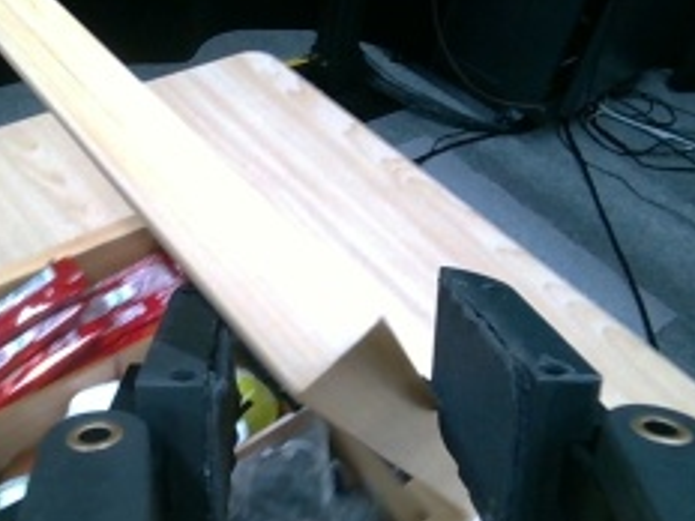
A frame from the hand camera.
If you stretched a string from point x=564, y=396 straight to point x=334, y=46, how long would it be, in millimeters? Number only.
1629

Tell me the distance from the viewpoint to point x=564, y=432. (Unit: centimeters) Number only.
7

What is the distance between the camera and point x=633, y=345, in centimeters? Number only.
44

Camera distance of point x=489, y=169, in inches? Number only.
65

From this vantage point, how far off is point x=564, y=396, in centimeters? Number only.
7

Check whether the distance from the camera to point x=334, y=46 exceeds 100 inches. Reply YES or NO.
NO.

